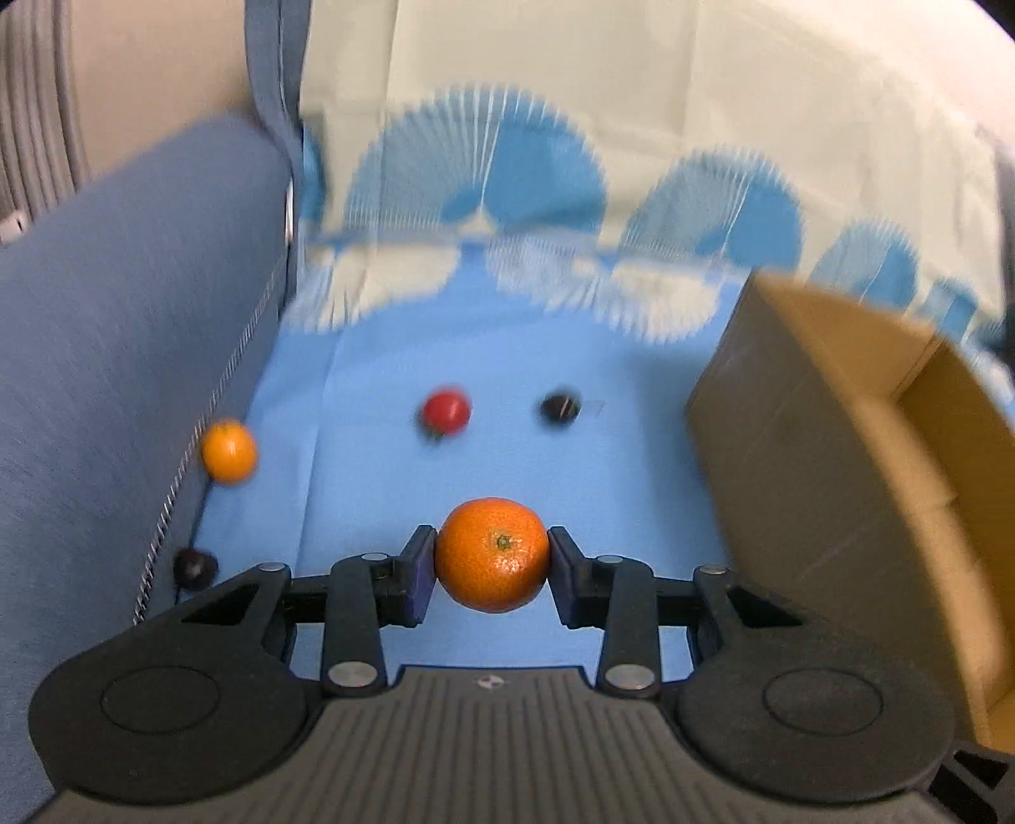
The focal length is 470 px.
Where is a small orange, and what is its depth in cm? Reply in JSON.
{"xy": [229, 450], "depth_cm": 26.9}
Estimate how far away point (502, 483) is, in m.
0.306
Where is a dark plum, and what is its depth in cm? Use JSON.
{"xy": [195, 569], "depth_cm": 22.3}
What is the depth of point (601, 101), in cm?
40.5
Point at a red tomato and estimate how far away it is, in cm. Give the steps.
Position in the image: (446, 412)
Opposite edges: (420, 425), (469, 401)
Apparent span = √((469 - 420)² + (425 - 401)²) = 55 px
True span ≈ 3.7 cm
Distance = focal length · true span / apparent span = 470 · 3.7 / 55 = 31.6 cm
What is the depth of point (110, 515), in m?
0.163
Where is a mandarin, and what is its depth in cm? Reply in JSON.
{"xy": [492, 563], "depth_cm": 13.4}
